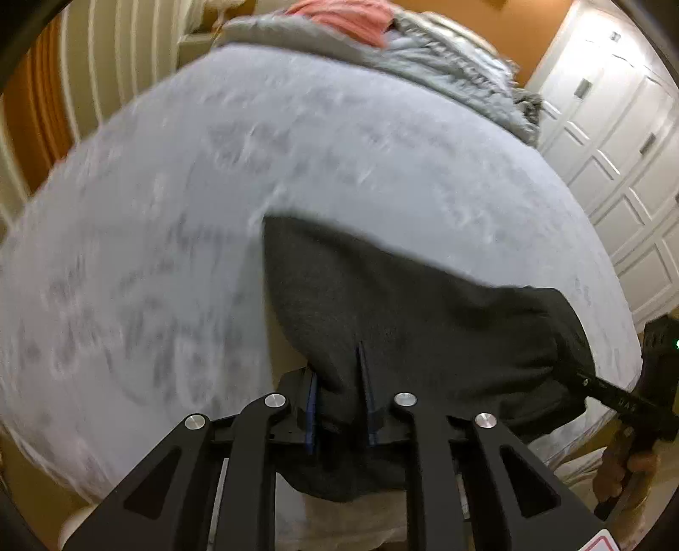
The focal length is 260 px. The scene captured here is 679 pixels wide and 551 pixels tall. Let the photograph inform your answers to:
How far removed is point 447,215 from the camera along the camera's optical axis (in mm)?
346

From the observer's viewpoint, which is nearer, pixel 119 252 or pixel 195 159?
pixel 119 252

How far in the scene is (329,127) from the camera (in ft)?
1.273

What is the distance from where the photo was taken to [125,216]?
0.676 ft

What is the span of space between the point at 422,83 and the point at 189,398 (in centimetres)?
124.9

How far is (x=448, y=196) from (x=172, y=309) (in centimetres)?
39.8

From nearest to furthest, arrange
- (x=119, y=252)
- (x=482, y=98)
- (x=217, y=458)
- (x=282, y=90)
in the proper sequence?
(x=217, y=458) < (x=119, y=252) < (x=282, y=90) < (x=482, y=98)

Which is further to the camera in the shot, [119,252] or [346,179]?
[346,179]

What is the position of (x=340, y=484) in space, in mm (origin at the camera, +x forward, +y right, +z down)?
(103, 0, 99)

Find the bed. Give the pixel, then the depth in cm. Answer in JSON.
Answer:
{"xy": [178, 221], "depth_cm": 22.3}

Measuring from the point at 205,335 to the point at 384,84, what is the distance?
2.922ft

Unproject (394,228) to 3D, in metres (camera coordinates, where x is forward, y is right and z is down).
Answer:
(0.296, 0.062, -0.065)

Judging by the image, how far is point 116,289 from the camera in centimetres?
17.2

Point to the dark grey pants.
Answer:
(416, 321)

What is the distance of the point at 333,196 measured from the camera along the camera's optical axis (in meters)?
0.297

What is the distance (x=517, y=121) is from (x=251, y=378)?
5.013ft

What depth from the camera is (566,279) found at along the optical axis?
0.388 metres

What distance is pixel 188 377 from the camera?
0.163 meters

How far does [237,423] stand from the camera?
66mm
